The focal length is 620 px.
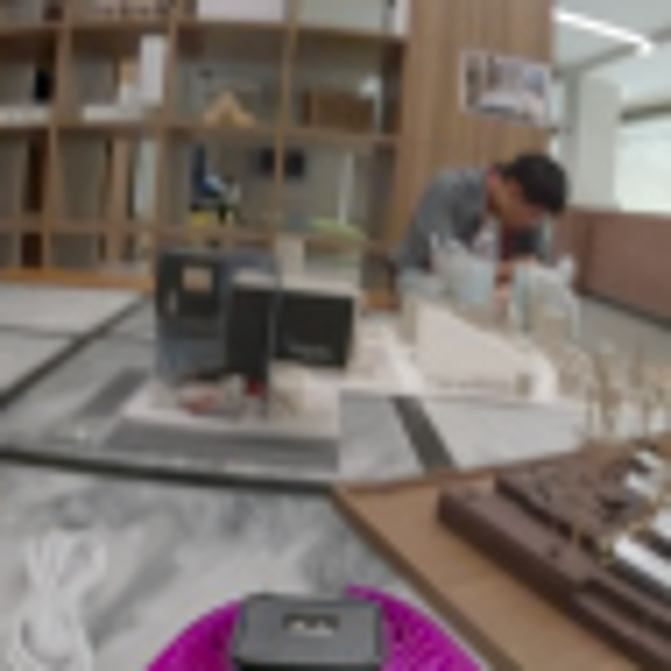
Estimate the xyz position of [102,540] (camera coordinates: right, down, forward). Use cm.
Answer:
(-20.4, 18.0, 49.7)

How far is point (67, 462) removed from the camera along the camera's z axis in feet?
2.095

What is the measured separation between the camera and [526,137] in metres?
2.823

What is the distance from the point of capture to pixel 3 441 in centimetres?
65.4

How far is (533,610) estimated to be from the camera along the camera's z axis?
451 mm

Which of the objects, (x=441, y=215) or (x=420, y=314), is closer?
(x=420, y=314)

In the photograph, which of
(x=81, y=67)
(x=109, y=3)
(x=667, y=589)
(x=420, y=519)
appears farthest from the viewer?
(x=81, y=67)

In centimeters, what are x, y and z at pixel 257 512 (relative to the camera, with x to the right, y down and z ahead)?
(-7.5, 17.3, 58.7)

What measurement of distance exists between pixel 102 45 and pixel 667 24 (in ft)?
16.951

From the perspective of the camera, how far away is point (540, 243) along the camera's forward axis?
2233 millimetres

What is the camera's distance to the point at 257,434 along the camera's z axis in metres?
0.768

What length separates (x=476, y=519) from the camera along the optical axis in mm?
547

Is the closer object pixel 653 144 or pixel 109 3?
pixel 109 3

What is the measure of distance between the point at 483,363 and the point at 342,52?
7.937ft

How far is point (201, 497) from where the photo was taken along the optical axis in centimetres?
60.2

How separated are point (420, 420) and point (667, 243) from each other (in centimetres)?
587.1

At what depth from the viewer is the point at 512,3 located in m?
2.705

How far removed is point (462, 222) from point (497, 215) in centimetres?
14.3

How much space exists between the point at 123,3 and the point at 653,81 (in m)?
6.252

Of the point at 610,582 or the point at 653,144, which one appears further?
the point at 653,144

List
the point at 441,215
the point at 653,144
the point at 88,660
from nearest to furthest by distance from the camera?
the point at 88,660 < the point at 441,215 < the point at 653,144

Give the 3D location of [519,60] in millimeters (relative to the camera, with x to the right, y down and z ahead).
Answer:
(926, -1361, 2755)

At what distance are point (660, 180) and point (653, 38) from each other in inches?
83.72
